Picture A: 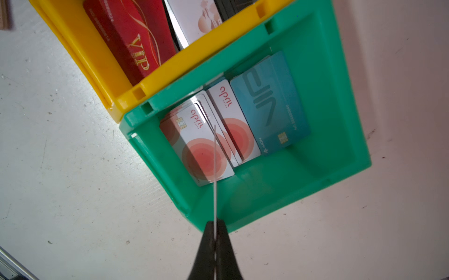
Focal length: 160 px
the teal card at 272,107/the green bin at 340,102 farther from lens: The teal card.
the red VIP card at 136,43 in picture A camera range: 15.0cm.
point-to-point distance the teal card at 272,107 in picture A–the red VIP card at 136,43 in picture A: 14.4cm.
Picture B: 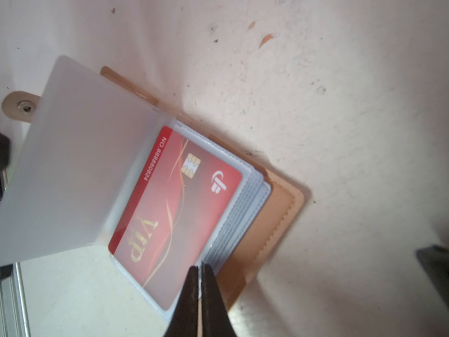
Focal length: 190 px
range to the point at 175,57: 12.0cm.
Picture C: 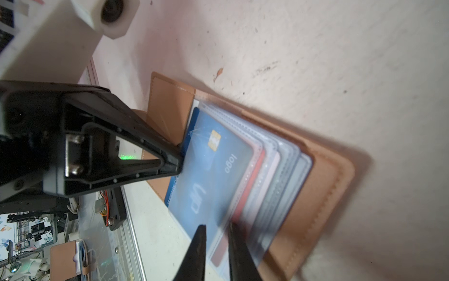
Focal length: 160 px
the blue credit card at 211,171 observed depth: 10.4cm.
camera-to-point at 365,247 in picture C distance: 6.6cm.
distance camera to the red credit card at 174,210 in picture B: 10.2cm.
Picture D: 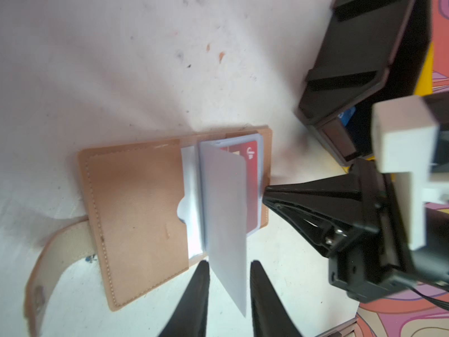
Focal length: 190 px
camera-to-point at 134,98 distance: 11.7cm.
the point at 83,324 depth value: 12.7cm.
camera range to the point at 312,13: 20.0cm.
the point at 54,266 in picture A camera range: 26.0cm.
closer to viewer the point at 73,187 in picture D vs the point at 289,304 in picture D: The point at 73,187 in picture D.
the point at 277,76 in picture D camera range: 18.6cm.
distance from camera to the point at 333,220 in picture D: 14.7cm.
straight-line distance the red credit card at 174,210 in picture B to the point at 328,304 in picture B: 8.3cm.
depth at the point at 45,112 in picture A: 18.6cm.
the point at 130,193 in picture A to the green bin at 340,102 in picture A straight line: 24.9cm.
